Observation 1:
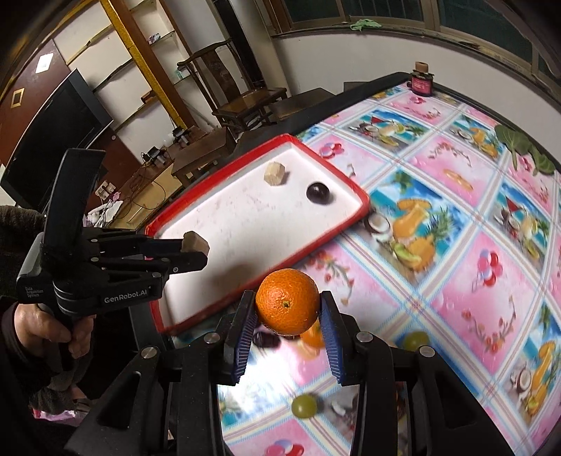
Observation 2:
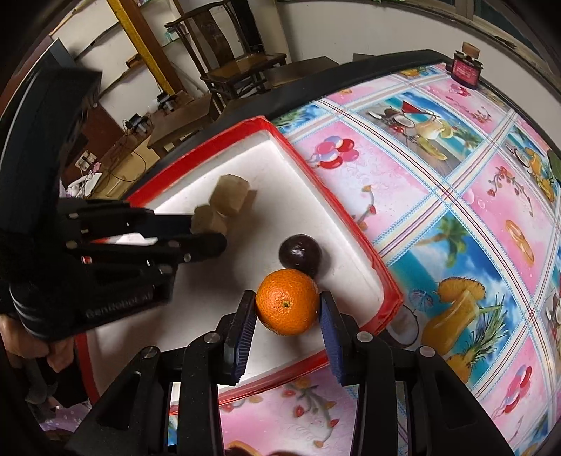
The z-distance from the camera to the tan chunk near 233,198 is 162 mm.
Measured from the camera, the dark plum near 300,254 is 128 mm away.
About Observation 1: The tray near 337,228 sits 221 mm from the camera.
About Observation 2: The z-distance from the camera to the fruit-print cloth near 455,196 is 145 mm.
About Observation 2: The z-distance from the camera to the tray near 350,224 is 128 mm.
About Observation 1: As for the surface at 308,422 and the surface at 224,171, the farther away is the surface at 224,171.
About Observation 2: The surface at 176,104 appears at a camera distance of 1218 mm.
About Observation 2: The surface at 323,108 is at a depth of 219 mm.
